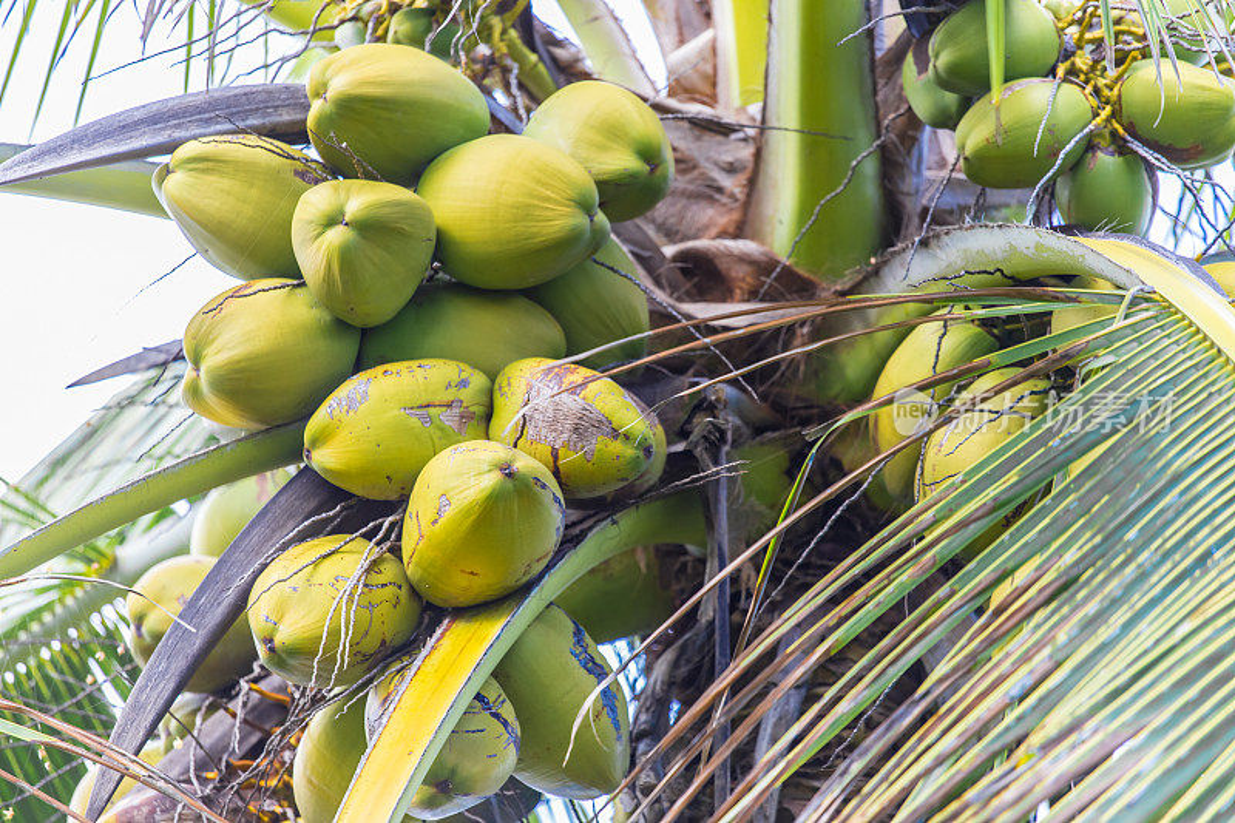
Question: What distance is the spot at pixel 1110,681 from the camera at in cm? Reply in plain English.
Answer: 141 centimetres, roughly.

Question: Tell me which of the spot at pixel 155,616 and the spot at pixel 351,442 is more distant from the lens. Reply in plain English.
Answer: I think the spot at pixel 155,616.

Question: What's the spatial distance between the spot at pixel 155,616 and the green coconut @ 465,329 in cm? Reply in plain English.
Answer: roughly 56 centimetres

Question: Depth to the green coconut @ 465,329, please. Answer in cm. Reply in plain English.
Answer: Around 200 centimetres.

